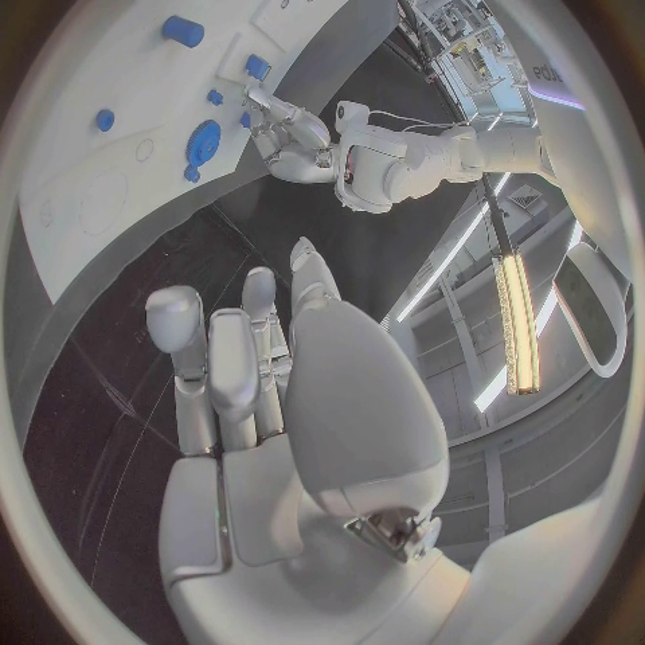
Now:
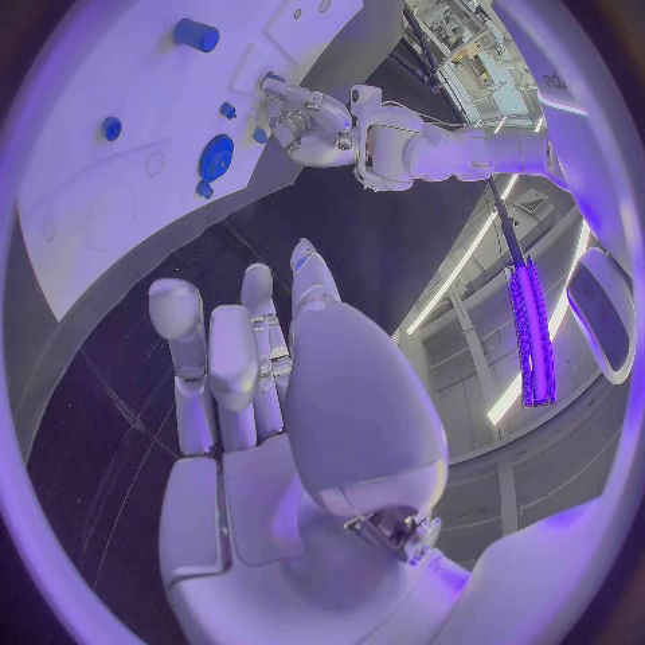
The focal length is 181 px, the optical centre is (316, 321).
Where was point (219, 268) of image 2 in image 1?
[209, 252]
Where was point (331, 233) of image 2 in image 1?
[321, 218]
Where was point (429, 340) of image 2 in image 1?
[419, 328]
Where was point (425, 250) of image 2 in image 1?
[415, 238]
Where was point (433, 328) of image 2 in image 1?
[423, 316]
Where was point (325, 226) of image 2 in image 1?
[316, 211]
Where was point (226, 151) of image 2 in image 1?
[213, 136]
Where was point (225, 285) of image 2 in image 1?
[215, 269]
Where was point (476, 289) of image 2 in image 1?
[466, 280]
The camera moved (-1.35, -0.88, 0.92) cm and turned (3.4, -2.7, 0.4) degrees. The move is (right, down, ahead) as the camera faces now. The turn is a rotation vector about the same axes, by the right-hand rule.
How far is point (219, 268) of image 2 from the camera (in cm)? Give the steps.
Match in image 1: (209, 252)
Lens distortion: too large to triangulate
Depth ≈ 75.4 cm
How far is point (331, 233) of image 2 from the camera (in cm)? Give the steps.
Match in image 1: (321, 218)
Lens distortion: too large to triangulate
Depth ≈ 107.8 cm
